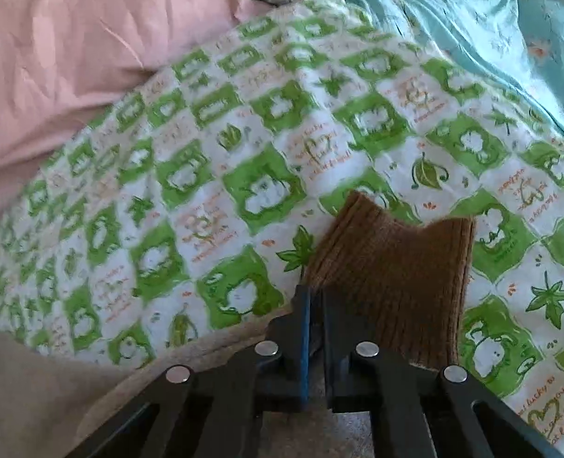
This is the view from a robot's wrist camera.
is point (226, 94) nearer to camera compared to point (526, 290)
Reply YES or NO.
NO

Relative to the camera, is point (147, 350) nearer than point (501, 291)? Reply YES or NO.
NO

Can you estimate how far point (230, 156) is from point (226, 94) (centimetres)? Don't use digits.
seven centimetres

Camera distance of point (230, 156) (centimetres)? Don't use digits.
seventeen centimetres

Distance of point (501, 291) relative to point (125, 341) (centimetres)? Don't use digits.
twenty centimetres

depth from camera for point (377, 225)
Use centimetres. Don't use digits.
thirteen centimetres

